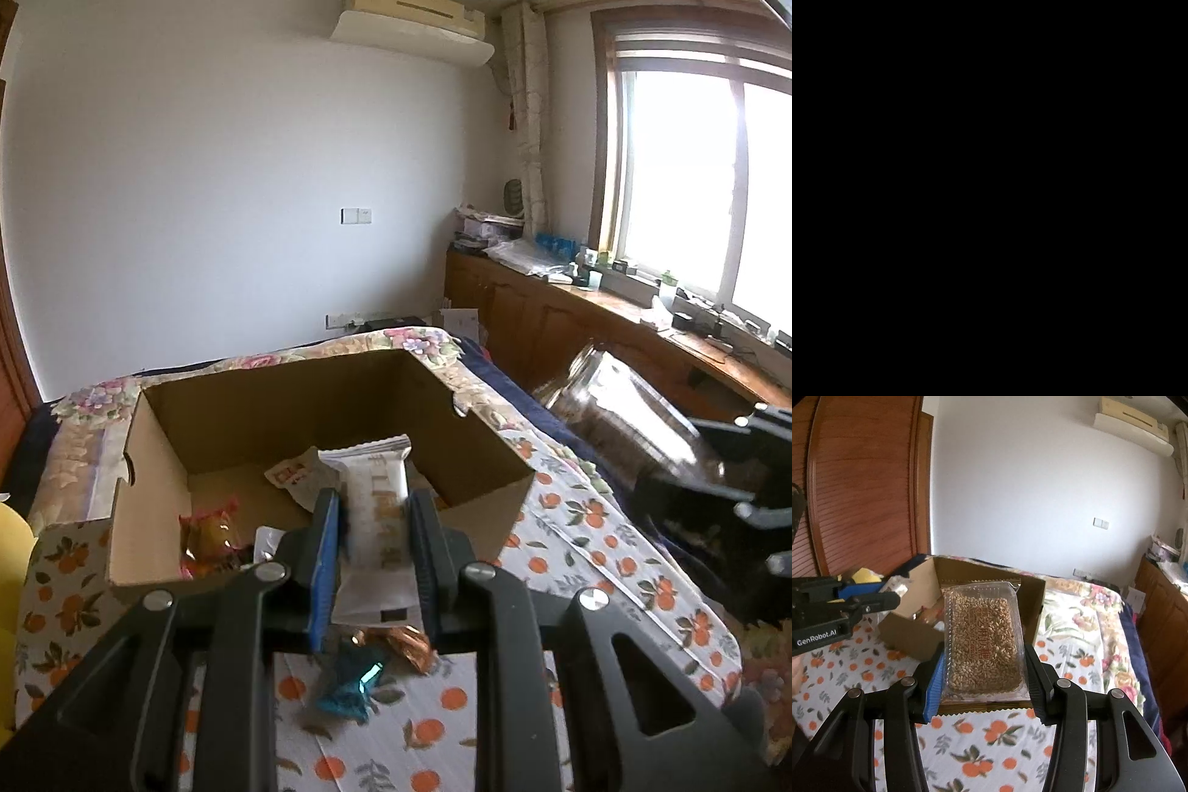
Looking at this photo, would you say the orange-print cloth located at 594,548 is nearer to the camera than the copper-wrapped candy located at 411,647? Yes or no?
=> No
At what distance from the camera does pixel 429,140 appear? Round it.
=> Roughly 1.76 m.
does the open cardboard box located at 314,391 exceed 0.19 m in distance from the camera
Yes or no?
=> Yes
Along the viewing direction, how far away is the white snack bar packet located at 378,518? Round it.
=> Approximately 0.11 m.
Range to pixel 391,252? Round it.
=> Pixel 391,252 sits about 2.02 m away.
